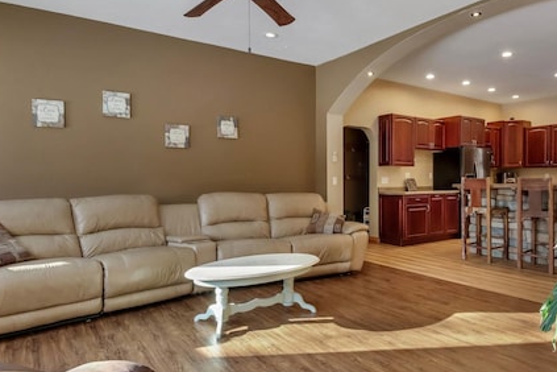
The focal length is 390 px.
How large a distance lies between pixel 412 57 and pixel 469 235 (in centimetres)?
295

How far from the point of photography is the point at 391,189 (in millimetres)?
6982

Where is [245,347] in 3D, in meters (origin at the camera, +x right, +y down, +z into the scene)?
(-0.22, 1.13, 2.72)

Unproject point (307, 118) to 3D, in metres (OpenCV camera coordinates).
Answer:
(0.47, -1.04, 5.95)

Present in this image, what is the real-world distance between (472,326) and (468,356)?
565 mm

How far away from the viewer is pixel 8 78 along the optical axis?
4.14 meters

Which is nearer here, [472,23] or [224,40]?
[472,23]

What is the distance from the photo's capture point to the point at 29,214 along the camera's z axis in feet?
12.5

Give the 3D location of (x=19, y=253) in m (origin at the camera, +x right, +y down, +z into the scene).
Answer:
(-2.13, 0.57, 3.45)

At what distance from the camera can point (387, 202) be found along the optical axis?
662 cm

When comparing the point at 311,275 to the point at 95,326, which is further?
the point at 311,275

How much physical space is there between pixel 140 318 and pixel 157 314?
144 millimetres

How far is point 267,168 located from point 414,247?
9.39ft

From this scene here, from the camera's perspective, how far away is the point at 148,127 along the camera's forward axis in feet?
15.9

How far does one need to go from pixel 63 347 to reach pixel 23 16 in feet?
10.8

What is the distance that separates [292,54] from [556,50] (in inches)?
144

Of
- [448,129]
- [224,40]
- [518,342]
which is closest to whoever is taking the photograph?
[518,342]

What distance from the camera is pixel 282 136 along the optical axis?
227 inches

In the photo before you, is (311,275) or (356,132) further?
(356,132)

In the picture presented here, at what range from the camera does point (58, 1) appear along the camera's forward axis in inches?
160

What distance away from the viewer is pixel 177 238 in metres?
4.27

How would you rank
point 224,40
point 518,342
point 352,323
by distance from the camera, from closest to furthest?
point 518,342, point 352,323, point 224,40

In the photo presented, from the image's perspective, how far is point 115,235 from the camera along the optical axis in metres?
4.11
